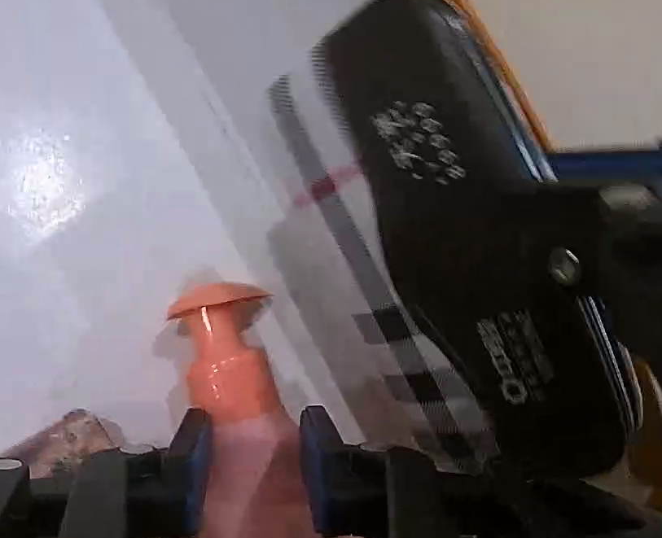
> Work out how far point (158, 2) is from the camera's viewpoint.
Roughly 18.3cm
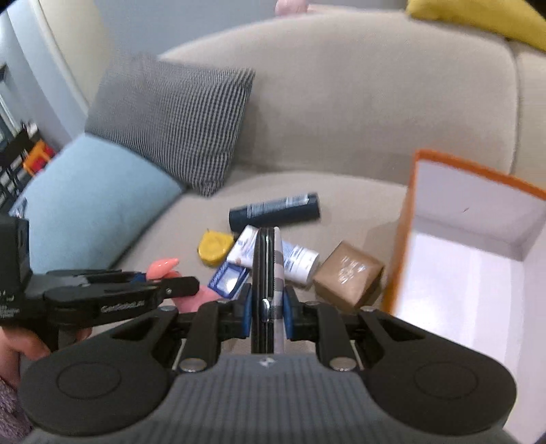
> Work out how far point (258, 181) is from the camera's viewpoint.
Roughly 43.5cm
